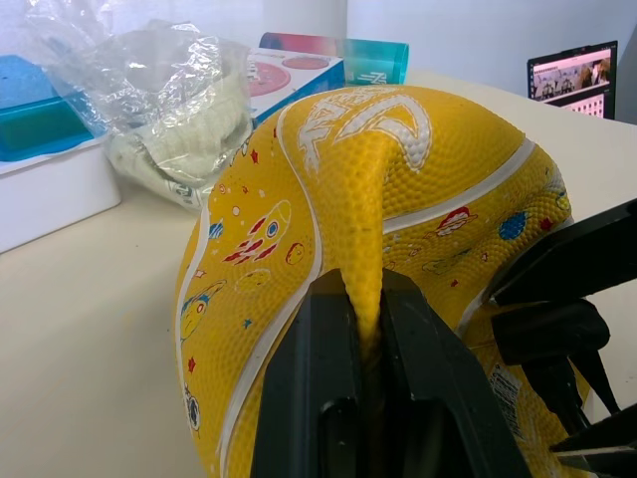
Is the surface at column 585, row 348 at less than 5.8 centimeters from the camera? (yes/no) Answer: no
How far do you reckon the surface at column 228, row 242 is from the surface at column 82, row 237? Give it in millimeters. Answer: 215 millimeters
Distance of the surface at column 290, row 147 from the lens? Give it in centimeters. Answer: 12 centimeters
